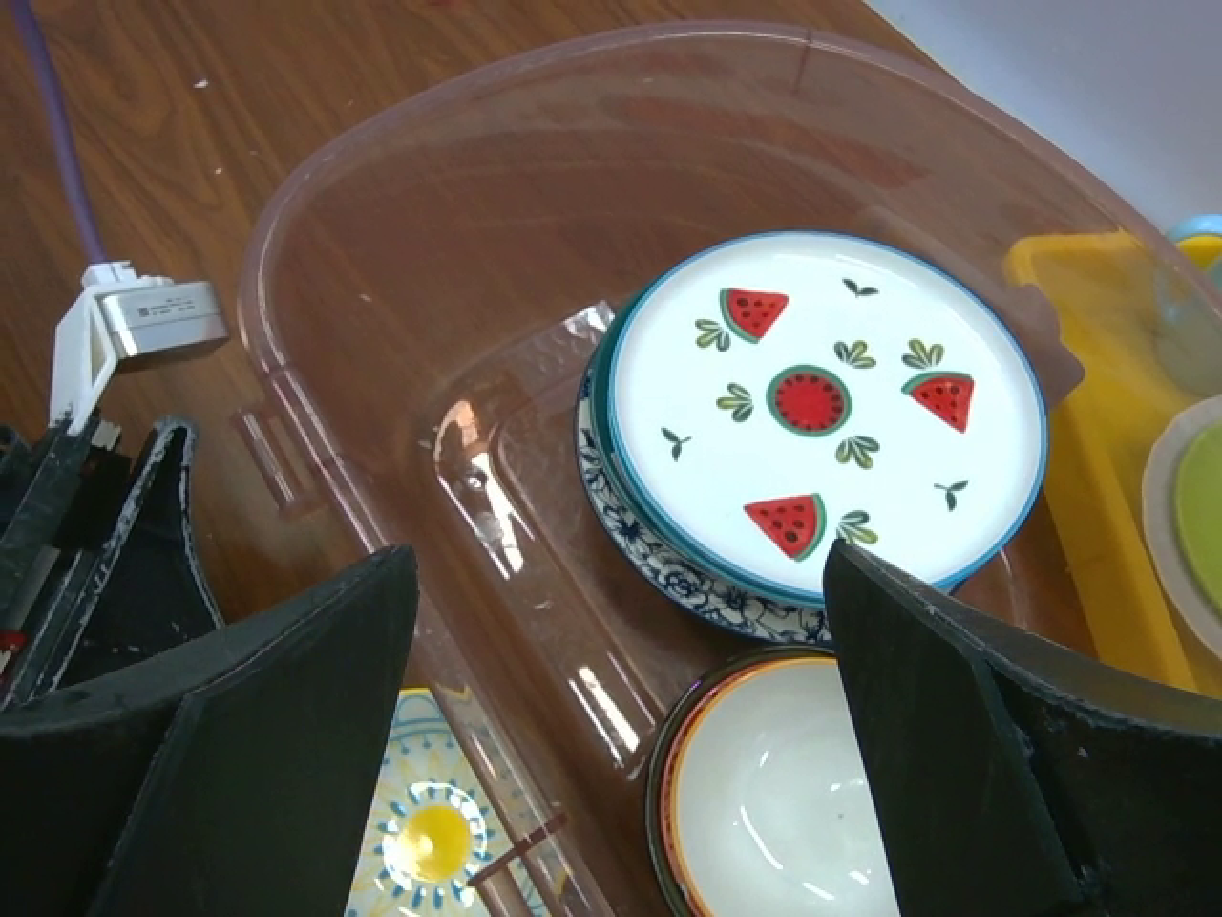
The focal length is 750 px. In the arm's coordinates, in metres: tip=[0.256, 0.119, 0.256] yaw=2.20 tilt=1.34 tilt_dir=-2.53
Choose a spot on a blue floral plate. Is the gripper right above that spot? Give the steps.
Blue floral plate: pixel (728, 606)
Where the gripper would land: (596, 726)
Gap right in the image ≈ 0.059 m
Gap up in the image ≈ 0.046 m
Image right, in the arm's axes = (cos(yaw), sin(yaw)) = (cos(2.20), sin(2.20)) = (-0.589, 0.808)
Image up, in the arm's axes = (-sin(yaw), cos(yaw)) = (-0.808, -0.589)
Move = gap right × image right + gap up × image up = 0.059 × (-0.589, 0.808) + 0.046 × (-0.808, -0.589) = (-0.072, 0.021) m
Goal = tip + move = (0.256, 0.119) + (-0.072, 0.021) = (0.184, 0.140) m
Length of the move = √((-0.072)² + 0.021²) = 0.075 m
Lined up (within 0.02 m)? 0.075 ≥ 0.02, so no
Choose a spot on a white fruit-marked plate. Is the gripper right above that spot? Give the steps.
White fruit-marked plate: pixel (842, 392)
Where the gripper would land: (596, 726)
Gap right in the image ≈ 0.118 m
Gap up in the image ≈ 0.148 m
Image right, in the arm's axes = (cos(yaw), sin(yaw)) = (cos(2.20), sin(2.20)) = (-0.589, 0.808)
Image up, in the arm's axes = (-sin(yaw), cos(yaw)) = (-0.808, -0.589)
Move = gap right × image right + gap up × image up = 0.118 × (-0.589, 0.808) + 0.148 × (-0.808, -0.589) = (-0.189, 0.008) m
Goal = tip + move = (0.256, 0.119) + (-0.189, 0.008) = (0.067, 0.127) m
Length of the move = √((-0.189)² + 0.008²) = 0.189 m
Lined up (within 0.02 m)? 0.189 ≥ 0.02, so no
